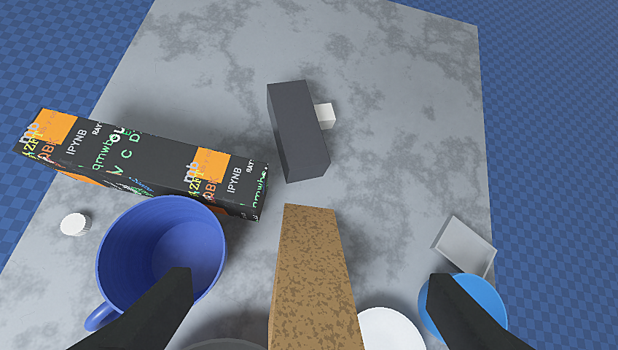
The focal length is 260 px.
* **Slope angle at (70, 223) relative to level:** 0°
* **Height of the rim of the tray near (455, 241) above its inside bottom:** 0.009 meters
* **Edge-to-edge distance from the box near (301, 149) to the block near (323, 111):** 0.007 meters
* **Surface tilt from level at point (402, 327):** 51°
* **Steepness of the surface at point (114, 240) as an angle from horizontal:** 85°
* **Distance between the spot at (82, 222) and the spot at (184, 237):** 0.105 meters
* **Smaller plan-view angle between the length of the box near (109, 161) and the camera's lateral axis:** 12°
